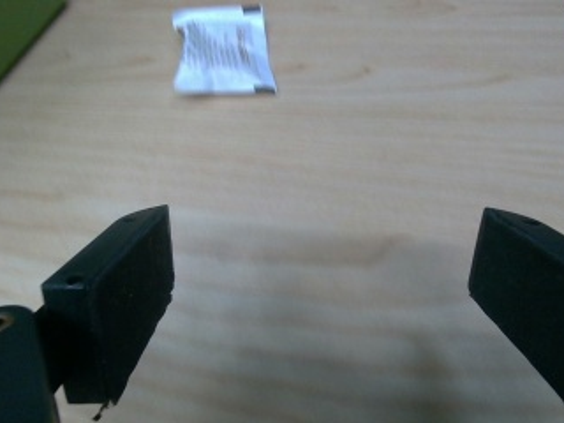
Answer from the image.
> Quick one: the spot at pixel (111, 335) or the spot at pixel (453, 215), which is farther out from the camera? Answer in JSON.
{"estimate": "spot at pixel (453, 215)"}
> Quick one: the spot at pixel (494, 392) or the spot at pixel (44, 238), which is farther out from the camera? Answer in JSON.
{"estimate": "spot at pixel (44, 238)"}
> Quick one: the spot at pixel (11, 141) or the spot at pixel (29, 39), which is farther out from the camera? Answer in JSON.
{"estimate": "spot at pixel (29, 39)"}
